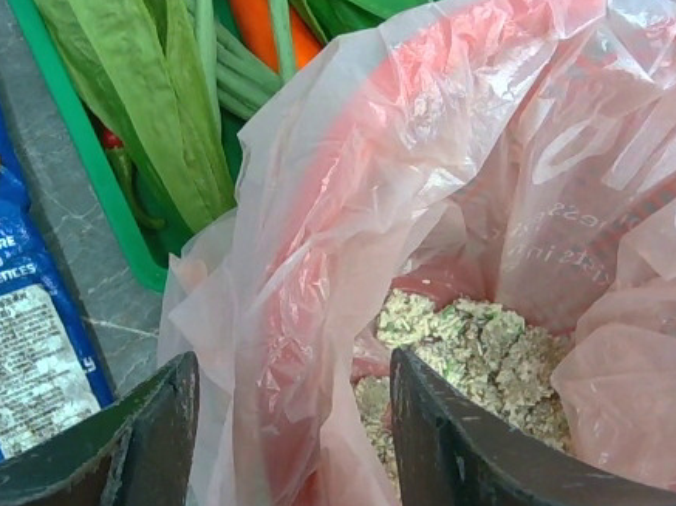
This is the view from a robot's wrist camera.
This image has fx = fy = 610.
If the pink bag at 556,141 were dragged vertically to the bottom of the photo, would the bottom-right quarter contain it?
yes
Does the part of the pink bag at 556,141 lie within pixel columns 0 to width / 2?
no
